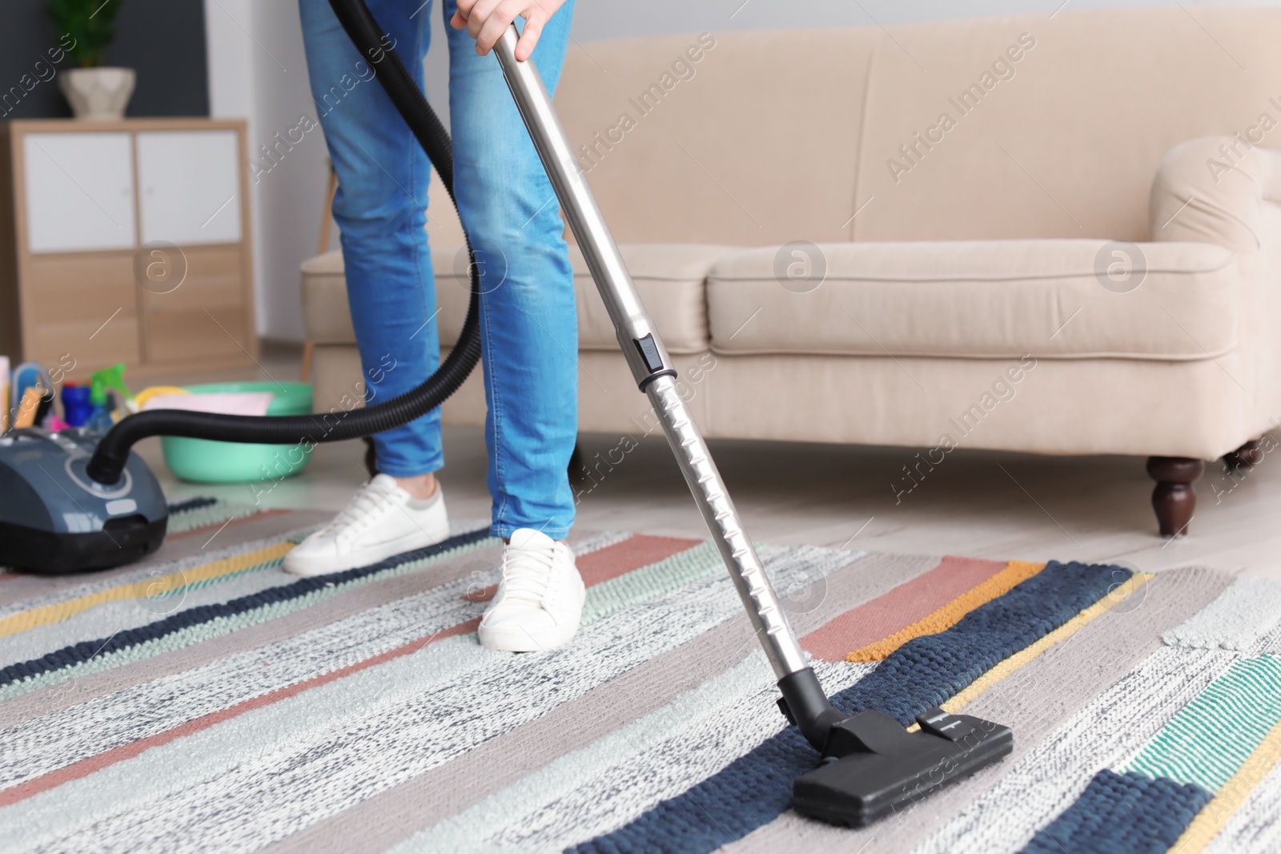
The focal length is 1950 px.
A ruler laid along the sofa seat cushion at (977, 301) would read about 0.8 meters.
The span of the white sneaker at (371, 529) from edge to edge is 0.1 meters.
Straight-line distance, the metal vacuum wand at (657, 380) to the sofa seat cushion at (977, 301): 1.0 meters.
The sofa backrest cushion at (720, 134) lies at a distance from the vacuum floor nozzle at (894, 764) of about 2.1 meters.
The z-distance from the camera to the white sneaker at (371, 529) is 2.8 meters.
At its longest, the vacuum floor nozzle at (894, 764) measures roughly 0.2 meters.
